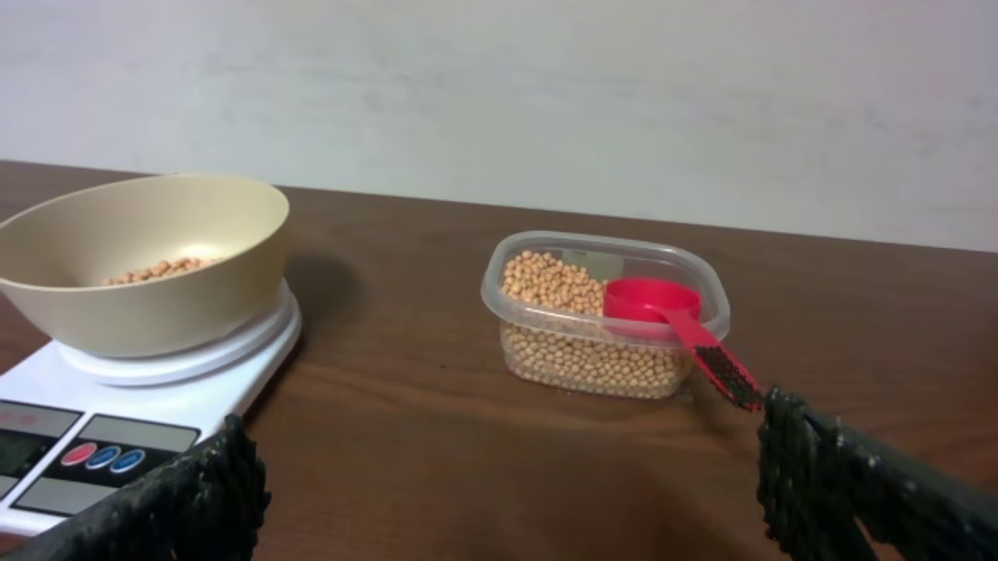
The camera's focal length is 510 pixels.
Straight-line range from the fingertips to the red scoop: 0.286 m.
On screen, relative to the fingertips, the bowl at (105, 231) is higher.
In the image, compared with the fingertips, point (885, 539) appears lower.
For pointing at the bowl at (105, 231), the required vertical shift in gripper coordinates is down.
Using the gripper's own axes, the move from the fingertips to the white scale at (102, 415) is 0.223 m left, 0.118 m down and 0.153 m forward.
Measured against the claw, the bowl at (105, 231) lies left.
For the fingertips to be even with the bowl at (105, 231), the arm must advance 0.271 m.
